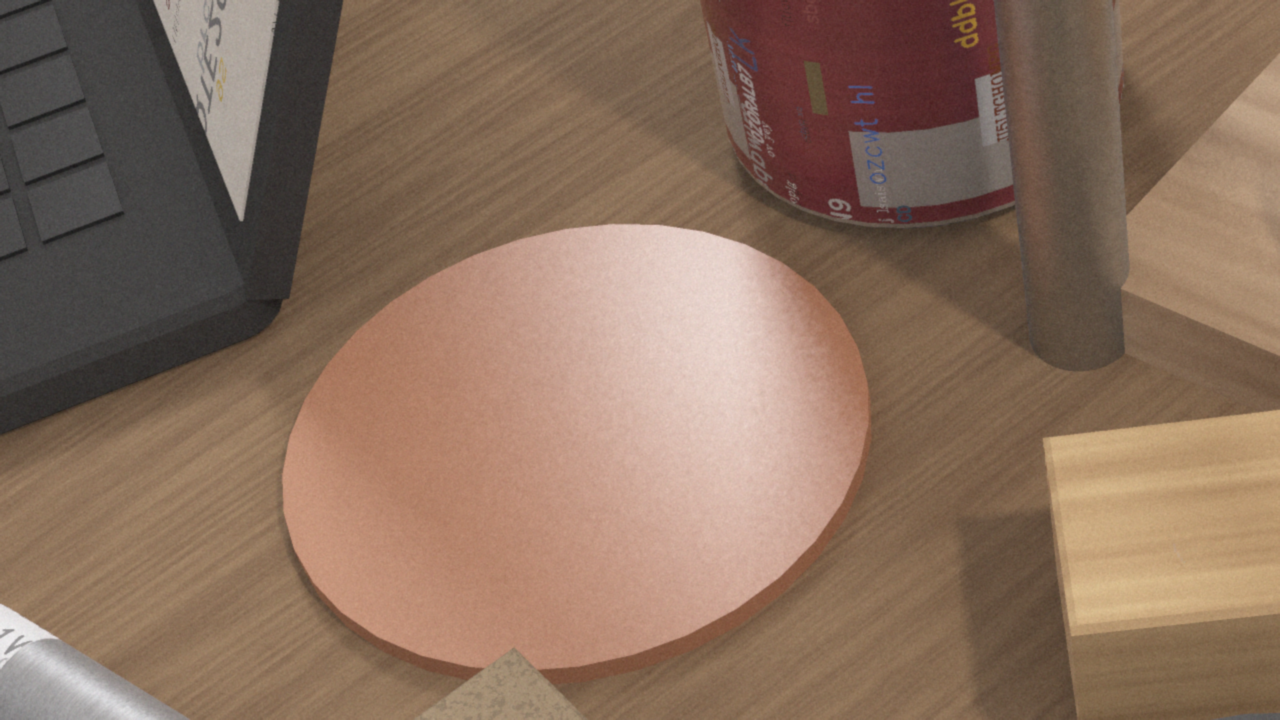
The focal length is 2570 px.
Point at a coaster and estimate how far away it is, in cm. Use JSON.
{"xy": [578, 452], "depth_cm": 43.0}
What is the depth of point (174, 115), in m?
0.501
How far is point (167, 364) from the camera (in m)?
0.465
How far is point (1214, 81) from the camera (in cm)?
47.1
